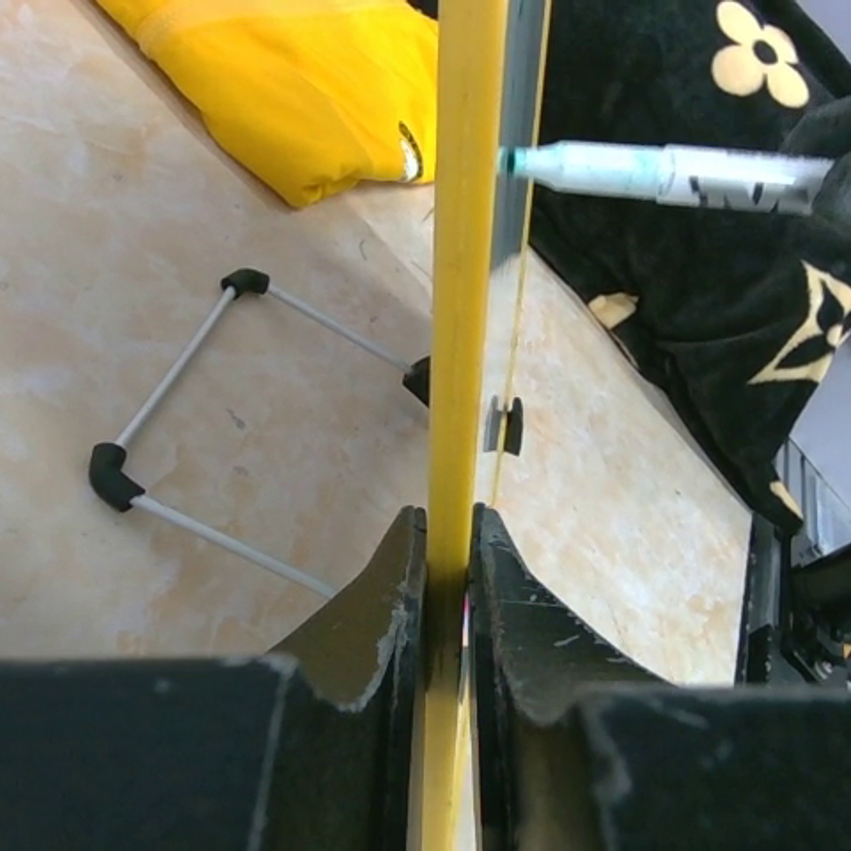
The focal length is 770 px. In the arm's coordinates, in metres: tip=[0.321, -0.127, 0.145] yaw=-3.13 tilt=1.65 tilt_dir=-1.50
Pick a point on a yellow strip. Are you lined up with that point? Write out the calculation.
Yellow strip: pixel (474, 149)
Where the gripper would land, going straight down: (167, 758)
Gap right in the image: about -0.048 m (measured parallel to the ground, though from here the point appears right of the landing spot)
Gap up in the image: about -0.017 m (measured parallel to the ground, though from here the point appears above the landing spot)
Image right, in the arm's axes = (cos(yaw), sin(yaw)) = (cos(-3.13), sin(-3.13)) = (-1.000, -0.012)
Image up, in the arm's axes = (-sin(yaw), cos(yaw)) = (0.012, -1.000)
Move = gap right * image right + gap up * image up = -0.048 * (-1.000, -0.012) + (-0.017) * (0.012, -1.000) = (0.048, 0.018) m
New position = tip + move = (0.321, -0.127) + (0.048, 0.018) = (0.369, -0.109) m
Length of the move = sqrt(0.048^2 + 0.018^2) = 0.051 m
Lined up (within 0.02 m)? 0.051 >= 0.02, so no
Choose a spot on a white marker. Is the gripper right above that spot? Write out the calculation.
White marker: pixel (681, 176)
Where the gripper would land, going straight down: (167, 758)
Gap right in the image: about 0.002 m
Gap up in the image: about 0.038 m
Image right, in the arm's axes = (cos(yaw), sin(yaw)) = (cos(-3.13), sin(-3.13)) = (-1.000, -0.012)
Image up, in the arm's axes = (-sin(yaw), cos(yaw)) = (0.012, -1.000)
Move = gap right * image right + gap up * image up = 0.002 * (-1.000, -0.012) + 0.038 * (0.012, -1.000) = (-0.002, -0.038) m
New position = tip + move = (0.321, -0.127) + (-0.002, -0.038) = (0.319, -0.165) m
Length of the move = sqrt((-0.002)^2 + (-0.038)^2) = 0.038 m
Lined up (within 0.02 m)? 0.038 >= 0.02, so no
